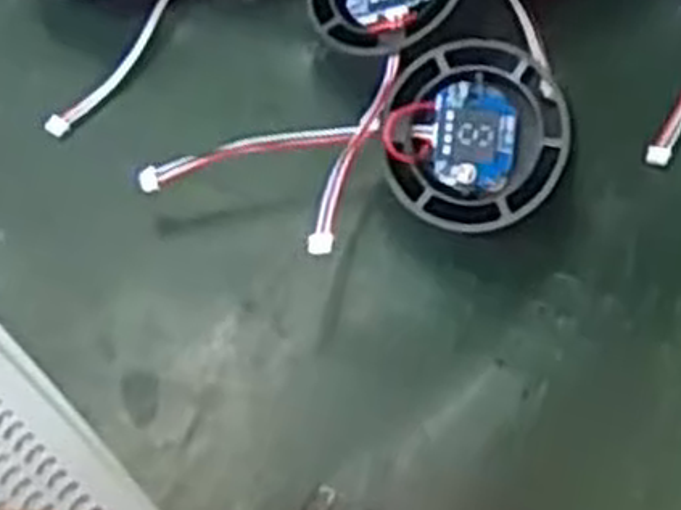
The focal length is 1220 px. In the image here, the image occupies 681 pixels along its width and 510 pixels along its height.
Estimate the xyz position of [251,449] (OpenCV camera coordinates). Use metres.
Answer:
(-0.023, 0.050, 0.326)

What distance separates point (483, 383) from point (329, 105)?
107mm

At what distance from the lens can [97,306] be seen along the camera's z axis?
0.35 metres

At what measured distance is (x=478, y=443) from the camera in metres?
0.33

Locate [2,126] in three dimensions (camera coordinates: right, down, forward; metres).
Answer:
(-0.103, -0.039, 0.369)

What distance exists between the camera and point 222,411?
332mm

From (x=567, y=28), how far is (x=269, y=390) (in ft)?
0.51

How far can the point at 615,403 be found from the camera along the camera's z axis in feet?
1.09

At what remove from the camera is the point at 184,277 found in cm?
35.1

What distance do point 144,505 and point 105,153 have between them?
0.11 metres

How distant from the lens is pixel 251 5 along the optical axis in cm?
39.5

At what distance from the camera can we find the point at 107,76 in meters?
0.37

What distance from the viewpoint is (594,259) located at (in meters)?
0.35

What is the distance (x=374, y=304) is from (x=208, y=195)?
0.194 ft

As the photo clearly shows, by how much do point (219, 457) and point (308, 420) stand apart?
0.03 metres

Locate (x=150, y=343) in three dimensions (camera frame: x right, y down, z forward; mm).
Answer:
(-52, 24, 341)

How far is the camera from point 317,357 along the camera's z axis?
0.34 metres

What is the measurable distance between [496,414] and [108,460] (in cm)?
10.2
